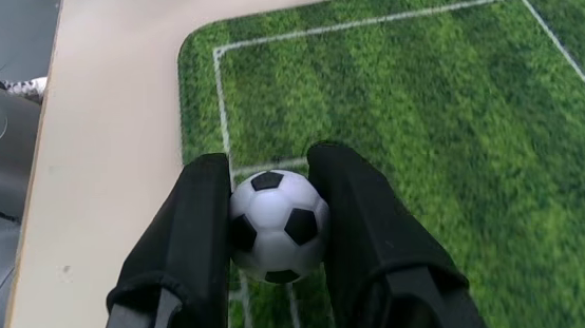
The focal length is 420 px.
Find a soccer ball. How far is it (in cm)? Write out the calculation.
Location: (278, 210)
Endpoints: (279, 170), (279, 283)
Apparent size = 283 − 170 = 113 px
Actual size ≈ 2.2 cm
Distance = focal length × actual size / apparent size = 420 × 2.2 / 113 = 8.2 cm
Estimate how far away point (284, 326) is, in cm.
10.2
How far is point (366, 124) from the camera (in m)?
0.129
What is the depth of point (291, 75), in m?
0.144
